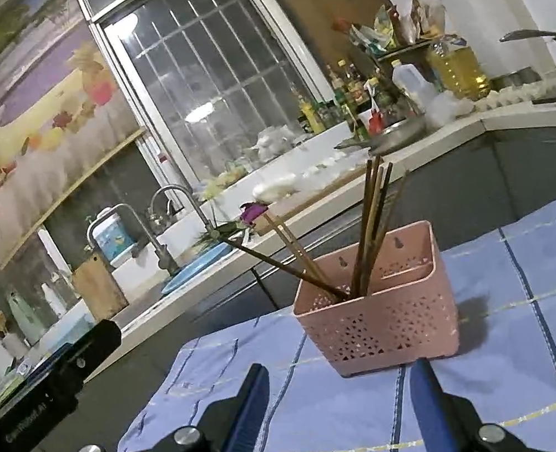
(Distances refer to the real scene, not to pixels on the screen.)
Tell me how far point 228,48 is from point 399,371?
1.596 meters

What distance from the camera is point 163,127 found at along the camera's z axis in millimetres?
1410

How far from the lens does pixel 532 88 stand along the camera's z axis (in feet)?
2.380

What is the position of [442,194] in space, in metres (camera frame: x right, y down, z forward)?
(0.427, -0.096, 0.825)

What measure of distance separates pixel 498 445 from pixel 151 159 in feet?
4.871

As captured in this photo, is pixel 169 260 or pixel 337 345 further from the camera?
pixel 169 260

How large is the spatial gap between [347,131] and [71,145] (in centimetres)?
120.6

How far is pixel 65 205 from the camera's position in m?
1.371

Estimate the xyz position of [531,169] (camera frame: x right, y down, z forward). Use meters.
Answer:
(0.635, -0.176, 0.692)

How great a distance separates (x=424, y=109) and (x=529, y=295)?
2.999ft

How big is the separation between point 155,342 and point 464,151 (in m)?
0.974

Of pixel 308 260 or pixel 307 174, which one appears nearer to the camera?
pixel 308 260

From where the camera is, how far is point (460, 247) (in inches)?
19.26

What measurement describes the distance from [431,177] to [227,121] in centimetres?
100.5

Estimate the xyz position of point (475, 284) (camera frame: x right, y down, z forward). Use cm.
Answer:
(25.3, 6.9, 38.2)

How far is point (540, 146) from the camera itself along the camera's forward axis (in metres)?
0.623

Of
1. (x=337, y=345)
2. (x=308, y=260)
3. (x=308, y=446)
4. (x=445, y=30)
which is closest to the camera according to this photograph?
(x=308, y=446)

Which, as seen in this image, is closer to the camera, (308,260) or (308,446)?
(308,446)

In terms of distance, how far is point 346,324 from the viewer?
333 mm

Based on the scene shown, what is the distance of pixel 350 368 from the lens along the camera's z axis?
1.181 ft

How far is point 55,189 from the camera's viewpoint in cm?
132.8

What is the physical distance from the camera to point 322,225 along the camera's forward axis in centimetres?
81.9

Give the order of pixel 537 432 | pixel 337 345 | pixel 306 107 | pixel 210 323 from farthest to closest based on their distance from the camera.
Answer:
pixel 306 107 → pixel 210 323 → pixel 337 345 → pixel 537 432
